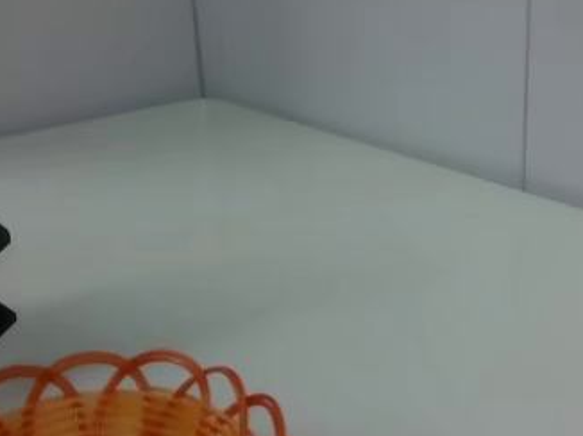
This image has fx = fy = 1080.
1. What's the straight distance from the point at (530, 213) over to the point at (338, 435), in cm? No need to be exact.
Approx. 27 cm.
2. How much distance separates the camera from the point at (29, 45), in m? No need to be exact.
Approx. 0.89 m.
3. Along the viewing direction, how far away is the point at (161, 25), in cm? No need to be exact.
Approx. 95 cm.
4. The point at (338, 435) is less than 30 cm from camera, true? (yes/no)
No.
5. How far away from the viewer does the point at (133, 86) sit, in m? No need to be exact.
Approx. 0.95 m.
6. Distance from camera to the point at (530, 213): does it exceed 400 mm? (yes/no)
Yes.
